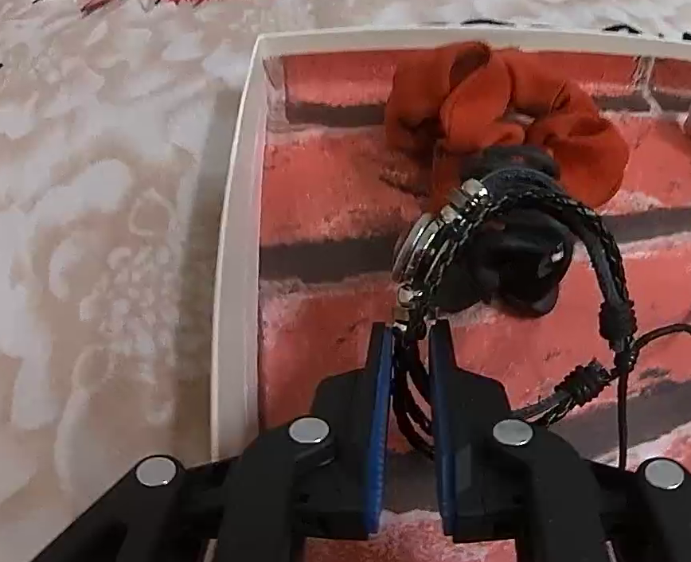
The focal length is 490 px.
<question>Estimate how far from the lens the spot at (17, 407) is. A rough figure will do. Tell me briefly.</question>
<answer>The estimated depth of the spot at (17, 407) from the camera is 0.14 metres.</answer>
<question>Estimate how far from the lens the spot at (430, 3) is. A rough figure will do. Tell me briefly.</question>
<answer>The estimated depth of the spot at (430, 3) from the camera is 0.28 metres.</answer>
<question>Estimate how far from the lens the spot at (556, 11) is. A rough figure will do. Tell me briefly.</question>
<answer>The estimated depth of the spot at (556, 11) from the camera is 0.28 metres.</answer>
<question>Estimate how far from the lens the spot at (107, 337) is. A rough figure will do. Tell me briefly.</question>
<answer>The estimated depth of the spot at (107, 337) from the camera is 0.16 metres.</answer>
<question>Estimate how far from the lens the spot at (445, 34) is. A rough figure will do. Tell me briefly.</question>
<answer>The estimated depth of the spot at (445, 34) from the camera is 0.20 metres.</answer>
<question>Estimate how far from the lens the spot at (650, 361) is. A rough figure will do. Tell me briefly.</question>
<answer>The estimated depth of the spot at (650, 361) from the camera is 0.14 metres.</answer>
